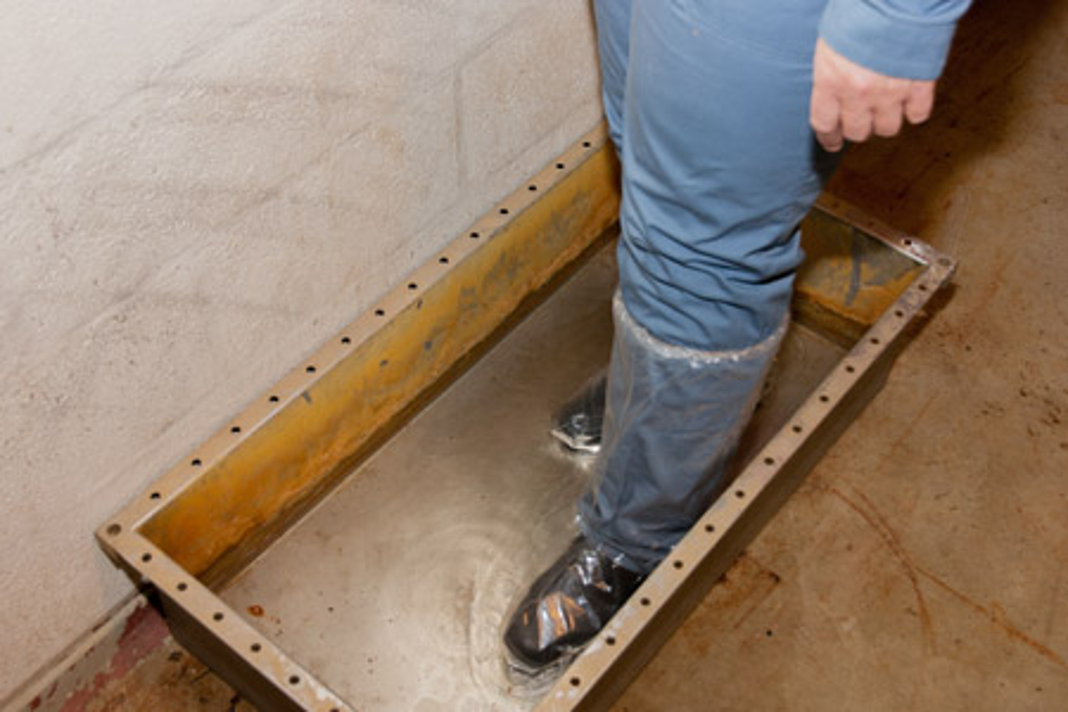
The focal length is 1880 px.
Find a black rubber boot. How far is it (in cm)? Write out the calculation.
Position in the image: (566, 608)
Edge pixels: (511, 665), (611, 558)
Apparent span = √((611 - 511)² + (665 - 558)²) = 146 px
Real span ≈ 17.0 cm
Distance from the camera = focal length · real span / apparent span = 1880 · 17.0 / 146 = 218.9 cm
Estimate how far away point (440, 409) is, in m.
2.42
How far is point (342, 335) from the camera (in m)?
2.21
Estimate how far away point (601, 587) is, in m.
2.20
